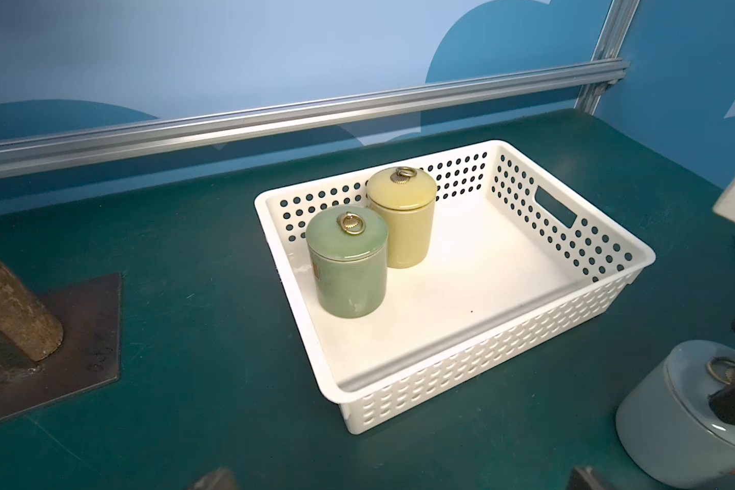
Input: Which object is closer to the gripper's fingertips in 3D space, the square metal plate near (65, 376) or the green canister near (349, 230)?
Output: The green canister
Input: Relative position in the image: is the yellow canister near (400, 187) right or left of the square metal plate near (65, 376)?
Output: Right
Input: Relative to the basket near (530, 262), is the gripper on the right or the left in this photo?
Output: Left
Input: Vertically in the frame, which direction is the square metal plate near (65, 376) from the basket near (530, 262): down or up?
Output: Down
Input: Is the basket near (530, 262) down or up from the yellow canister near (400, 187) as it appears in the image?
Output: Down
